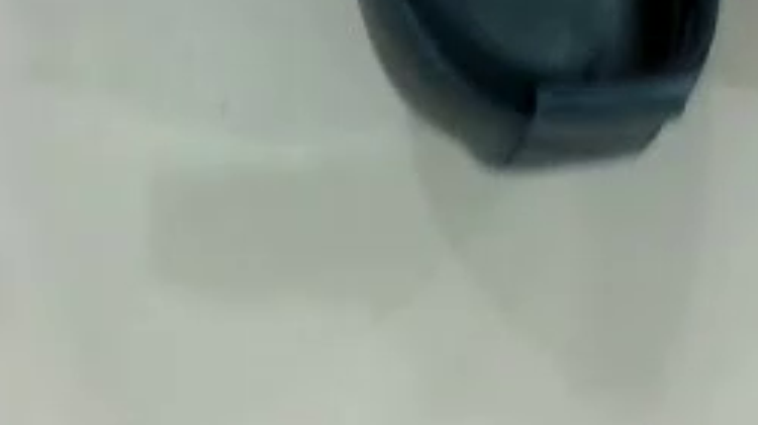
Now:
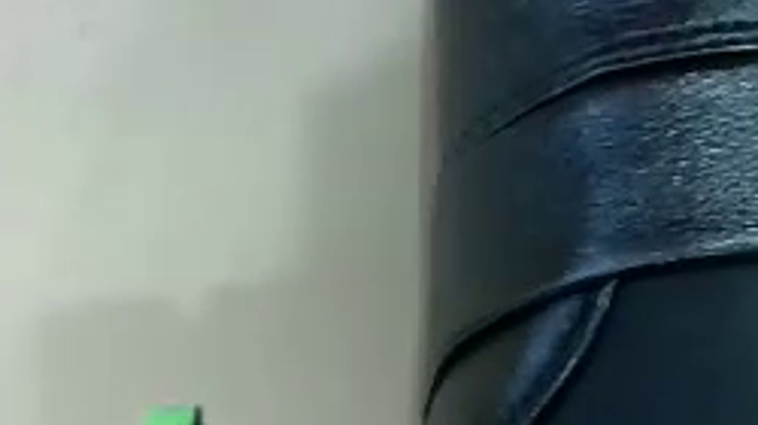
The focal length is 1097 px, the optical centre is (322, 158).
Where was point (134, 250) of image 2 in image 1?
out of view
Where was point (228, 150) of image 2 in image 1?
out of view
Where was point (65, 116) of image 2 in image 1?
out of view
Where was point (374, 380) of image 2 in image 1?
out of view
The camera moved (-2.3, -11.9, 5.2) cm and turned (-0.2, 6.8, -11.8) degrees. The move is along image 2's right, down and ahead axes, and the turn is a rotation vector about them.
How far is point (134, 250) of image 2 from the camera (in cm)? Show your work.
In image 1: out of view, so can't triangulate
Estimated depth ≈ 18.9 cm
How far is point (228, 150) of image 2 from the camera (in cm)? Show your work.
In image 1: out of view, so can't triangulate
Estimated depth ≈ 18.7 cm
